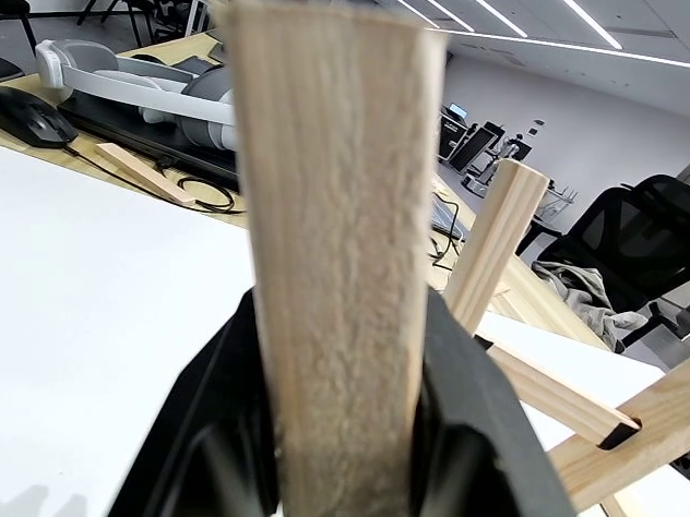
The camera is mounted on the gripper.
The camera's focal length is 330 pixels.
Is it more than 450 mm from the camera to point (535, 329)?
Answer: yes
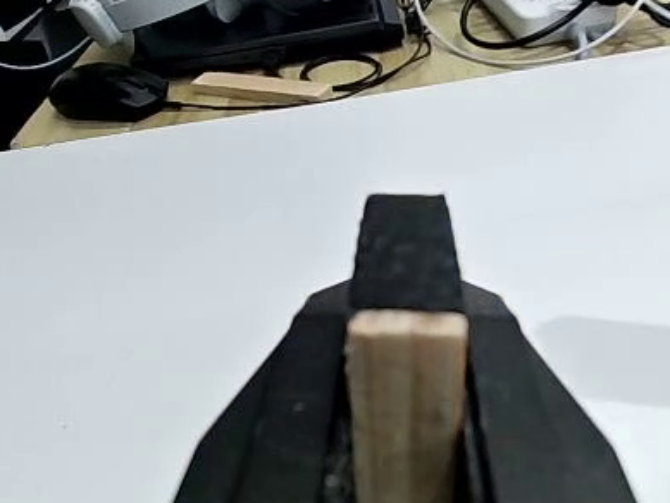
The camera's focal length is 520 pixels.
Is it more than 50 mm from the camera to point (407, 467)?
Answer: yes
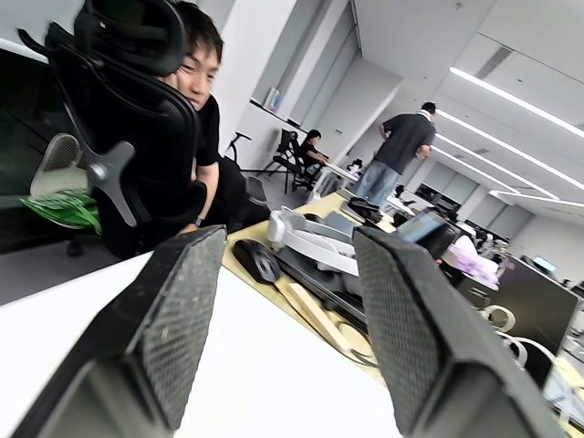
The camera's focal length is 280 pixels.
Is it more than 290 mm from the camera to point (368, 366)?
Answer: yes
